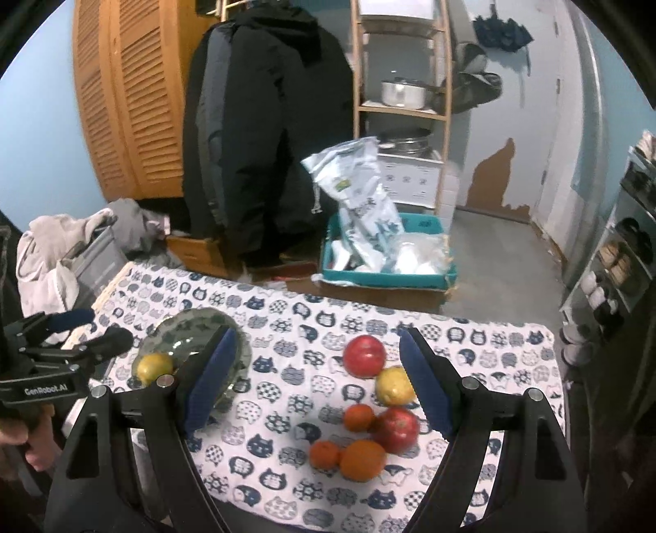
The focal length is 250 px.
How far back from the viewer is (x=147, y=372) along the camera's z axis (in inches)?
13.62

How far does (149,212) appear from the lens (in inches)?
38.67

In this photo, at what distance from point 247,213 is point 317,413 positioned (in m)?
0.538

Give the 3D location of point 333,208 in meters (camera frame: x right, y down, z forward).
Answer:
(0.050, -0.170, 0.738)

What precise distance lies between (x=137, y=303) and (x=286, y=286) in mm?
493

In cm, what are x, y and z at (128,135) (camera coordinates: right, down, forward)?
(-74.6, -51.7, 69.6)

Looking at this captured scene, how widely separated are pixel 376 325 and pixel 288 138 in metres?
0.507

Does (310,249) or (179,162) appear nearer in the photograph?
(179,162)

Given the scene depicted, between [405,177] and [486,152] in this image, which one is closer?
[405,177]

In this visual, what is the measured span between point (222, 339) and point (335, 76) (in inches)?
34.65

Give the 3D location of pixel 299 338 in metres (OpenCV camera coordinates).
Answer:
(-0.031, 0.130, 0.437)

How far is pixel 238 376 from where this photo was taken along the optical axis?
1.293 feet

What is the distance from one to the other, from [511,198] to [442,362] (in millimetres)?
1890

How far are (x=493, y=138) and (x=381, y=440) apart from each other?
1690mm

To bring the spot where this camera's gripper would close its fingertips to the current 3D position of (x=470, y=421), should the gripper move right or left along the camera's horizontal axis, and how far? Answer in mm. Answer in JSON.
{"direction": "right", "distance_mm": 45}

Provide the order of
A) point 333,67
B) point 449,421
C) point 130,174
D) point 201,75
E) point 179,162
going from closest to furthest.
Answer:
point 449,421, point 201,75, point 333,67, point 179,162, point 130,174

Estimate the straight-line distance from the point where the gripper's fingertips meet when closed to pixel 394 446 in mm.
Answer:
272

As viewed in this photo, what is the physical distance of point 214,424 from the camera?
32.5 centimetres

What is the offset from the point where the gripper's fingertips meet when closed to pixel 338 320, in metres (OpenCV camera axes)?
(0.039, 0.068, 0.347)

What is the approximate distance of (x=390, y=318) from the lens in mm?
457

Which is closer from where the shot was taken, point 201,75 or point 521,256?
point 201,75

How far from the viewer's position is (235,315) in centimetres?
49.9

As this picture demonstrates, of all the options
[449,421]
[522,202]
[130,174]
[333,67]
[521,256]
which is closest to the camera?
[449,421]

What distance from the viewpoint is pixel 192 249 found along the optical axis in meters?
1.016

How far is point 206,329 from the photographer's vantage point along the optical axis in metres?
0.492

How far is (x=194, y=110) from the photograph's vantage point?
0.573 m

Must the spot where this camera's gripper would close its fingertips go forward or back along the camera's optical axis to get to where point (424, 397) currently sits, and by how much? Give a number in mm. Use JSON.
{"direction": "back", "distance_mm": 48}
